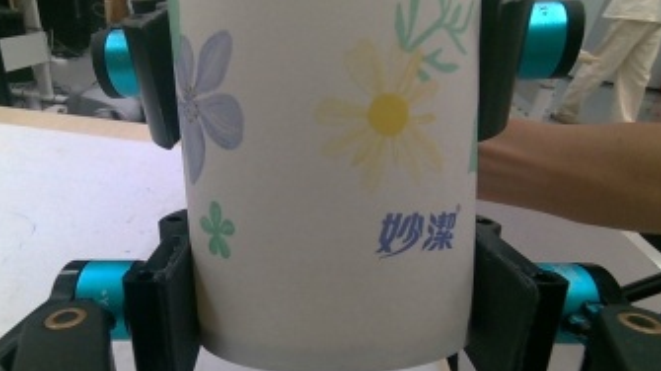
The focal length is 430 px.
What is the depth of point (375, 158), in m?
0.07
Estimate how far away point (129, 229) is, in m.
0.36
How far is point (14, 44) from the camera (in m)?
2.04
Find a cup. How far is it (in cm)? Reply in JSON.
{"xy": [322, 196], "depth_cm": 7.2}
